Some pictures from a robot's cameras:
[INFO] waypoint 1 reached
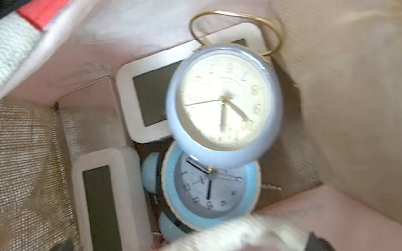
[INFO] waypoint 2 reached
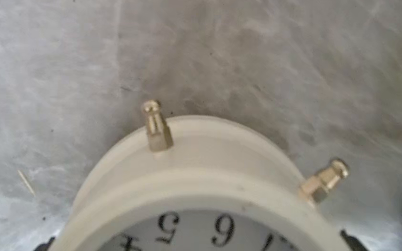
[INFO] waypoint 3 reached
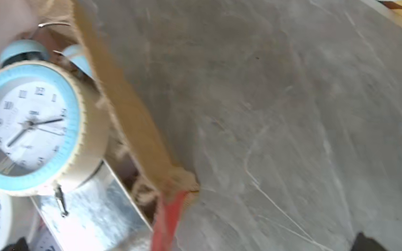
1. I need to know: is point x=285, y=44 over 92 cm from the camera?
Nope
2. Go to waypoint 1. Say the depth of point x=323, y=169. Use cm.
28.9 cm
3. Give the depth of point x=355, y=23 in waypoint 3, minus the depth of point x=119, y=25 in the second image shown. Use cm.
33.2 cm
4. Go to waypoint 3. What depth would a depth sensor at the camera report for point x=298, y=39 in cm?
43.6 cm
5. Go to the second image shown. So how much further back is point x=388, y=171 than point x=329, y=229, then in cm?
5.2 cm
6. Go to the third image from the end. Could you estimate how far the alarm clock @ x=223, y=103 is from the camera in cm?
23.1 cm
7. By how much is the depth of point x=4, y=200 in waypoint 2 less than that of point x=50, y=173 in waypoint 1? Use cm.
17.6 cm
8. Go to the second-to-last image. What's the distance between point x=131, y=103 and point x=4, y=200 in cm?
6.0 cm
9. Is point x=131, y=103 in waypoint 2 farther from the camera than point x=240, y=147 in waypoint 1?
Nope
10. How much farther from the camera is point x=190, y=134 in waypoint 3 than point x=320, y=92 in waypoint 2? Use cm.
26.6 cm
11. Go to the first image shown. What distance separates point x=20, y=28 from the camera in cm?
13.0 cm
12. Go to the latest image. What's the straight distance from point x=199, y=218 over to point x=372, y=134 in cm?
23.4 cm
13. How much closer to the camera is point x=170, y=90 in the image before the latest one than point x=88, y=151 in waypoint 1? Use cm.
20.0 cm
